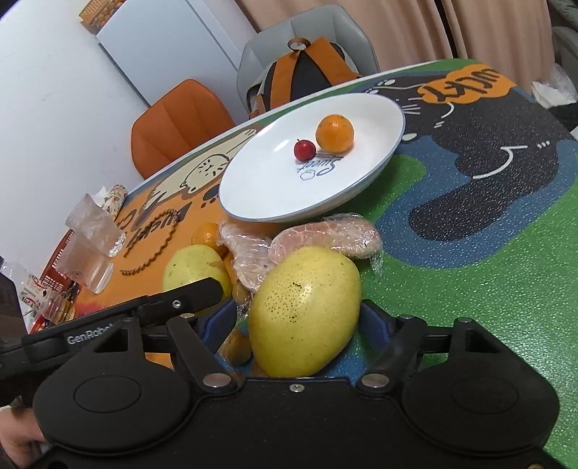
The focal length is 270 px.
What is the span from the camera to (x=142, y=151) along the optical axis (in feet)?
3.302

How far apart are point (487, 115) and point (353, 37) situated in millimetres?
563

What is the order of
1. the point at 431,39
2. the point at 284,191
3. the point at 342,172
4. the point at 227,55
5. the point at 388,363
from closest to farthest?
the point at 388,363
the point at 342,172
the point at 284,191
the point at 227,55
the point at 431,39

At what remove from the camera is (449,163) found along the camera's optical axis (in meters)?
0.208

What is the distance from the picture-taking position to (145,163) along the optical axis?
102.0 centimetres

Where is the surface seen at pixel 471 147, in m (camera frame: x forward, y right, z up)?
(0.205, 0.165, 0.085)

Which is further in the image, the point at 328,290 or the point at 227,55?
the point at 227,55

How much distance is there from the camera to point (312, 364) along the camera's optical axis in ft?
0.368

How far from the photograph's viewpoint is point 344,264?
128 mm

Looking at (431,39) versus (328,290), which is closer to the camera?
(328,290)

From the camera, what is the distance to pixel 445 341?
0.275 feet

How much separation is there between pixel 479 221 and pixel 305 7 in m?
1.494

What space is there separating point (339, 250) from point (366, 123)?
172 mm

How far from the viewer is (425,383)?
52 millimetres

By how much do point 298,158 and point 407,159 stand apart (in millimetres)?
123

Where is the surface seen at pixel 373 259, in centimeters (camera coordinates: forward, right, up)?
(17.8, 5.3, -1.5)

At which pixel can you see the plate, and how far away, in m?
(260,194), 0.288 m

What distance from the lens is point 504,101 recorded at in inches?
8.58
